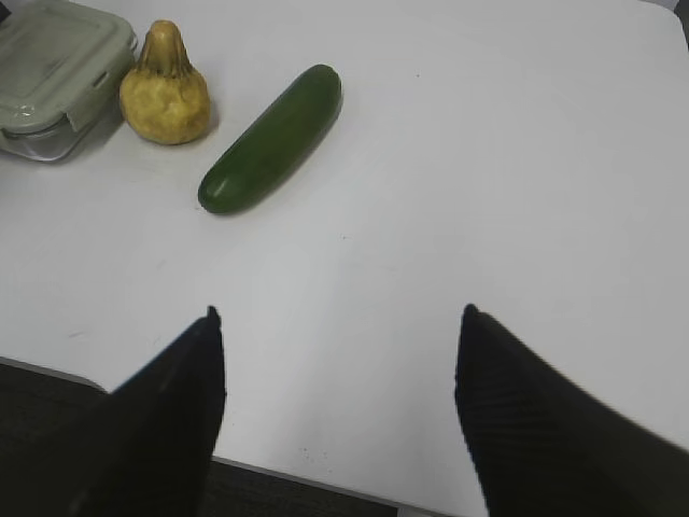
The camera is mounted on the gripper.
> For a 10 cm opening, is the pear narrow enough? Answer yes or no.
yes
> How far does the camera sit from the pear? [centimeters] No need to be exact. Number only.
40
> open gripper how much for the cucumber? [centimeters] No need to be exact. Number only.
5
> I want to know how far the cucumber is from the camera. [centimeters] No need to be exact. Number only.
41
